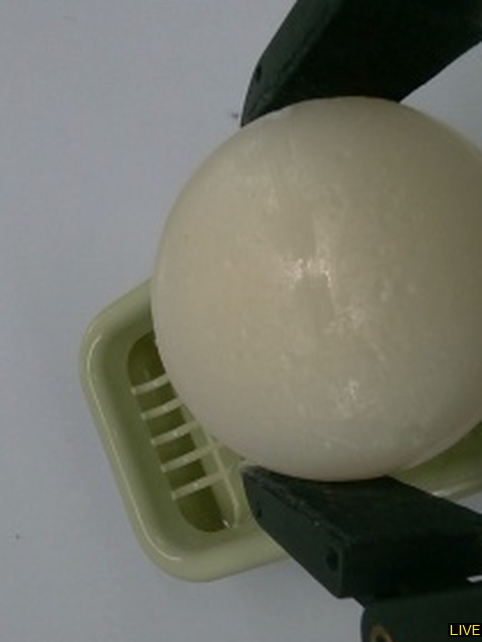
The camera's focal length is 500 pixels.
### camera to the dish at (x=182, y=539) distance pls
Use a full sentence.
The dish at (x=182, y=539) appears at a camera distance of 5.5 inches.

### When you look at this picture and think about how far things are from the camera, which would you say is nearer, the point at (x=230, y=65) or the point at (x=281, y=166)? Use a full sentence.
Out of the point at (x=230, y=65) and the point at (x=281, y=166), closest to the camera is the point at (x=281, y=166).

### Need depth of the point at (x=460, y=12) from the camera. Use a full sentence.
The camera is separated from the point at (x=460, y=12) by 2.9 inches.

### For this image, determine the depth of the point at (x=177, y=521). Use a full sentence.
The point at (x=177, y=521) has a depth from the camera of 5.7 inches.

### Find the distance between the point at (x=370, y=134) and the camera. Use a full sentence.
The estimated depth of the point at (x=370, y=134) from the camera is 3.0 inches.

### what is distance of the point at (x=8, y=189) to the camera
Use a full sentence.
Measured from the camera, the point at (x=8, y=189) is 8.6 inches away.

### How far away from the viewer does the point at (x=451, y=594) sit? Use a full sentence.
The picture puts the point at (x=451, y=594) at a depth of 2.1 inches.

